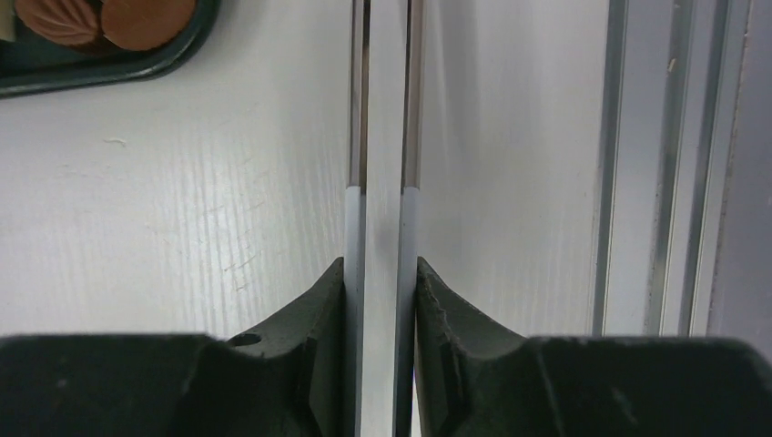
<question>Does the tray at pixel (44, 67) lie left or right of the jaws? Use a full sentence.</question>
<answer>Relative to the end effector, the tray at pixel (44, 67) falls on the left.</answer>
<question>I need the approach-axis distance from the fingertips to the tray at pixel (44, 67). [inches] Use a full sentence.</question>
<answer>The along-axis distance from the fingertips to the tray at pixel (44, 67) works out to 2.7 inches.</answer>
